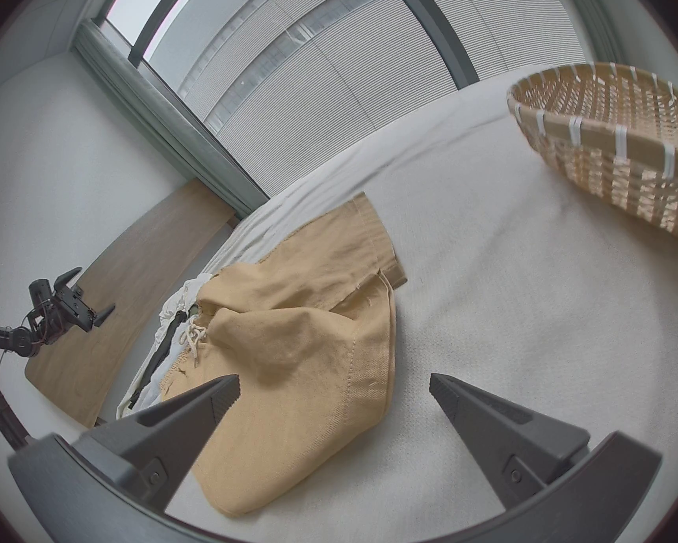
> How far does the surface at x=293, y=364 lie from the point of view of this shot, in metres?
The camera is 0.148 metres from the surface at x=293, y=364.
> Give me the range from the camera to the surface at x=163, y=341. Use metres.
It's roughly 0.454 metres from the lens.
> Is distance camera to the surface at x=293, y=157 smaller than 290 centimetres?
Yes
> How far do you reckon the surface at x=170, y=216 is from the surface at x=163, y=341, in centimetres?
Just about 87.6 centimetres.
